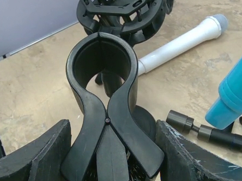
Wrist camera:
Question: gap between jaw tips and the empty stand clip at (107, 143)? [mm]
Answer: 33 mm.

